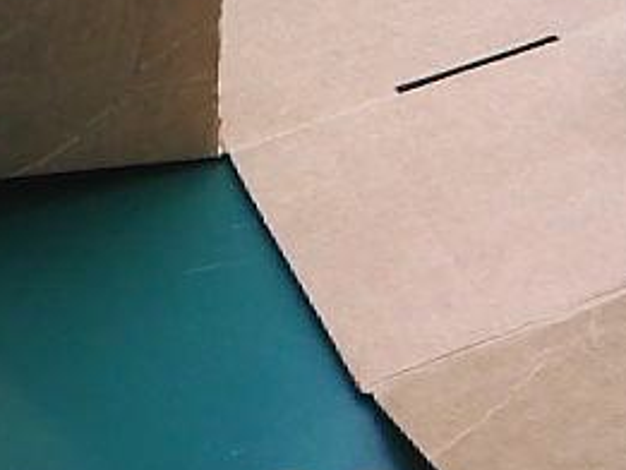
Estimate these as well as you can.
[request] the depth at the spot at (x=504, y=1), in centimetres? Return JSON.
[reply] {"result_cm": 41.4}
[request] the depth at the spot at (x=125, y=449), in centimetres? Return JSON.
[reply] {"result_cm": 30.0}
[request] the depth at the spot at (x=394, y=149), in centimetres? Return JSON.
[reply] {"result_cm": 36.7}
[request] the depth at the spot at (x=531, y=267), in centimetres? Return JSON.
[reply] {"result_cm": 33.4}
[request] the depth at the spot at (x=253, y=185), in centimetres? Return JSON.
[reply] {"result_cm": 36.0}
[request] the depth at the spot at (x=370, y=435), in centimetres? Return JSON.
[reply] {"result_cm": 30.0}
